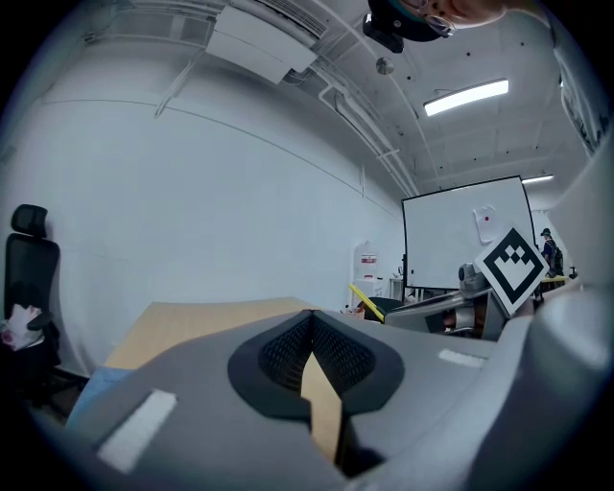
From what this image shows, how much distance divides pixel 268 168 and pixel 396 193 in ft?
11.150

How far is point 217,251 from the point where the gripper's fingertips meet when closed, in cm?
92.4

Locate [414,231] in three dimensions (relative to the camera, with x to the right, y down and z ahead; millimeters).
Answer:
(966, -102, 1144)

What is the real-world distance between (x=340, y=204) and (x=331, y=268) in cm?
75.6

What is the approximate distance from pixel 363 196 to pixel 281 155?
1368 millimetres

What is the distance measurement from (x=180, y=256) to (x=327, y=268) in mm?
1228

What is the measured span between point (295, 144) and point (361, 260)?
147.8 centimetres

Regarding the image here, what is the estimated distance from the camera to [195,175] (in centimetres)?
74.0

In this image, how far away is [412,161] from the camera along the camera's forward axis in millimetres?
2865

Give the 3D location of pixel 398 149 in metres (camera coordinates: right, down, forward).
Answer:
(1.324, -1.385, 1.713)

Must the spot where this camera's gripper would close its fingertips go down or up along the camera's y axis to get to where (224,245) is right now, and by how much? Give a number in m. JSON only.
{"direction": "up", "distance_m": 0.039}

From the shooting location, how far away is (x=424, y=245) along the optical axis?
1.073 metres

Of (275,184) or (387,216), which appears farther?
(387,216)

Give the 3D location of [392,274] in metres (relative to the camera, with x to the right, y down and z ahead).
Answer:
(1.703, 0.650, 2.658)

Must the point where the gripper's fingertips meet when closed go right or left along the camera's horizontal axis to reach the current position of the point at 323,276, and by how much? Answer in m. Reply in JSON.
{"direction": "right", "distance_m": 0.141}

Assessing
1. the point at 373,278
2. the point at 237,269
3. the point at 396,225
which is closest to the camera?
the point at 237,269

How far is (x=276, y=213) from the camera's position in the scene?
1119mm

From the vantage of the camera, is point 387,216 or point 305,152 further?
point 387,216

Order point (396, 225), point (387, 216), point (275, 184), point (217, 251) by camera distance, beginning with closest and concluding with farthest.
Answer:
point (217, 251), point (275, 184), point (387, 216), point (396, 225)

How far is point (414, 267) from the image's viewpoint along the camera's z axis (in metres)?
1.109

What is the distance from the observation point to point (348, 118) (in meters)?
1.299

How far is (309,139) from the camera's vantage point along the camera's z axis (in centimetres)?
141.5

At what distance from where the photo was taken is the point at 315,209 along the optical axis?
54.75 inches

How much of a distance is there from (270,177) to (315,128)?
102.6 centimetres

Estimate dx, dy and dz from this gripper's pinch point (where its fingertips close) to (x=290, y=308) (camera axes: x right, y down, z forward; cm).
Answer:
(-12.2, 35.3, 73.5)

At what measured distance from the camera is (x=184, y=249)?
0.700 m

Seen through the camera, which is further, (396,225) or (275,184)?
(396,225)
